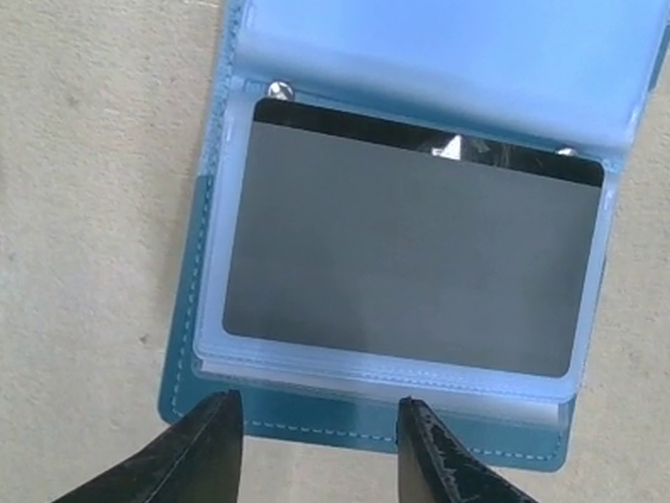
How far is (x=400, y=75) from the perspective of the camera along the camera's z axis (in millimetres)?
165

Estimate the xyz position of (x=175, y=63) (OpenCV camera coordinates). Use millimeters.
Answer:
(-37, -43, 171)

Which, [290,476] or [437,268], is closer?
[437,268]

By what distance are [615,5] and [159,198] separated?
0.379 ft

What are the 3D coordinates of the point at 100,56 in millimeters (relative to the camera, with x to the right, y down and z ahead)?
(-53, -44, 169)

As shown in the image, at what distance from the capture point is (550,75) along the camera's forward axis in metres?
0.168

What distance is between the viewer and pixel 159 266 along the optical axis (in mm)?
185

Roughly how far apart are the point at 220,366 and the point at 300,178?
0.151 ft

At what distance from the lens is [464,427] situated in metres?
0.176

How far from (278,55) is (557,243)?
0.260ft

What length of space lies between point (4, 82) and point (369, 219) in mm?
89

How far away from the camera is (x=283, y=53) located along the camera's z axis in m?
0.162

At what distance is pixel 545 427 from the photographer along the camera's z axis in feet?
0.590

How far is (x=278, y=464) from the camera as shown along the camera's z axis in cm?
20.4

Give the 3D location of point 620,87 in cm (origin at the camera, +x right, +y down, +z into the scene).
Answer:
(6.7, -3.8, 17.1)

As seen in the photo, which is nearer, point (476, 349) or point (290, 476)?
point (476, 349)

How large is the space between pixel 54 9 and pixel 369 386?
0.364ft

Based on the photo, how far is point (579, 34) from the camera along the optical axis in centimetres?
16.7

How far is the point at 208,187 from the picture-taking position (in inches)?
6.62

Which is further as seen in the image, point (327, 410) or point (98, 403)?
point (98, 403)

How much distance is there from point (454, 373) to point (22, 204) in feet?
0.366
